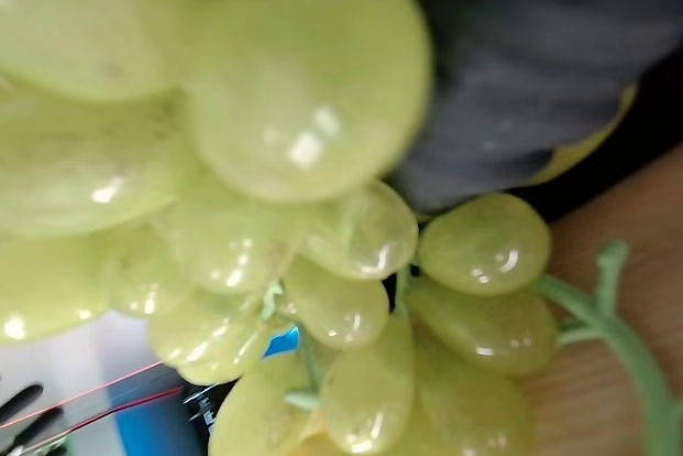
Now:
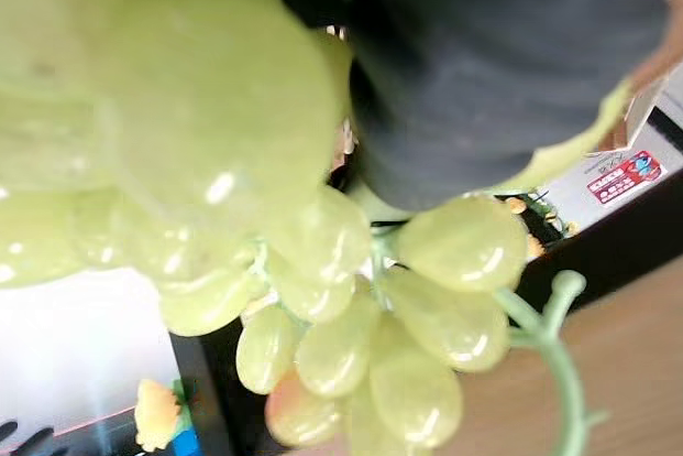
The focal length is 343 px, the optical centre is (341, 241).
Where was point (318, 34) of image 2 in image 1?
moved
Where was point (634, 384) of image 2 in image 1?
out of view
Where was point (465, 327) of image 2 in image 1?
moved
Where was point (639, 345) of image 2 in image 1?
out of view
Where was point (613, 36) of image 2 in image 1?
on the gripper
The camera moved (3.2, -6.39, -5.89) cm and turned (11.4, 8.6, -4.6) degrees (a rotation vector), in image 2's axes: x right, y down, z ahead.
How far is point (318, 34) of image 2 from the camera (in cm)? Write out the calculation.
Match in image 1: it moved, so can't triangulate
Depth by eye ~ 6.2 cm
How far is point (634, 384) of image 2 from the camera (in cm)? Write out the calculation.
Match in image 1: out of view, so can't triangulate
Depth by eye ~ 8.2 cm
